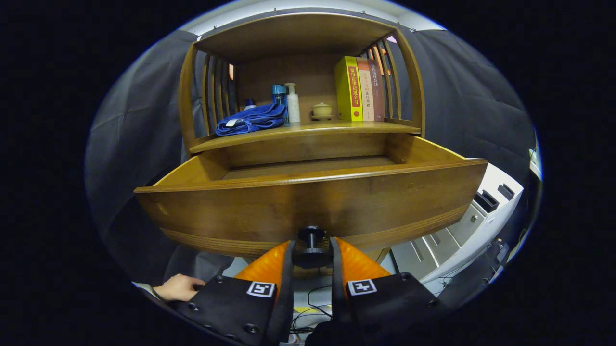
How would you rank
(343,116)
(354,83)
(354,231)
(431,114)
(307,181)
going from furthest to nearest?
(431,114)
(343,116)
(354,83)
(354,231)
(307,181)

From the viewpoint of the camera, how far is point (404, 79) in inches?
27.55

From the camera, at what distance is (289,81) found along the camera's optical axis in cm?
56.0

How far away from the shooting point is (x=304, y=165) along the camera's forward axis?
45.3 centimetres

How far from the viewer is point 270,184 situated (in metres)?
0.127

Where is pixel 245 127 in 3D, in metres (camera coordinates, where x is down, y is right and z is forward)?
(-0.168, -0.186, 0.391)

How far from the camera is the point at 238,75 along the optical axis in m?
0.514

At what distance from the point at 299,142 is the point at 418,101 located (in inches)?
14.27

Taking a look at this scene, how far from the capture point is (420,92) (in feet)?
0.842

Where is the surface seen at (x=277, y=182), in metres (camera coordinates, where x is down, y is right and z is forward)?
(0.003, -0.028, 0.127)

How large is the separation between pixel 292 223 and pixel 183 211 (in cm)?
14.0

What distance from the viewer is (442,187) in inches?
5.40

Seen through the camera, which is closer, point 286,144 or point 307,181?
point 307,181

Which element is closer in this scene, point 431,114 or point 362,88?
point 362,88

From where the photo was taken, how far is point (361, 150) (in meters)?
0.477

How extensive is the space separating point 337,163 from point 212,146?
0.341m

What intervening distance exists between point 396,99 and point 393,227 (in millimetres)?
438

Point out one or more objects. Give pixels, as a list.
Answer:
- dark round drawer knob (312, 245)
